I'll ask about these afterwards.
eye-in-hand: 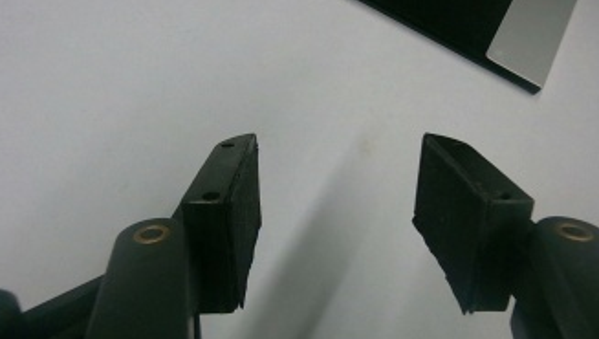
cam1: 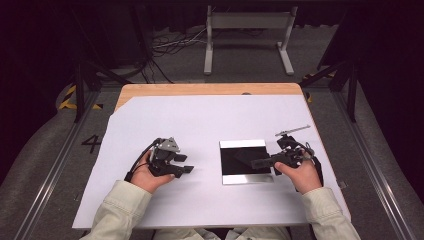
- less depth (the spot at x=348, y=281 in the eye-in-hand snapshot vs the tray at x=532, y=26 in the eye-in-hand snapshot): The spot at x=348, y=281 in the eye-in-hand snapshot.
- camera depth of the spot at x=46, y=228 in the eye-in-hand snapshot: 133 mm.
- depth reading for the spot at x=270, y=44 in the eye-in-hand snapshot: 174 mm.
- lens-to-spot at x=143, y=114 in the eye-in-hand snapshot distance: 154 mm.
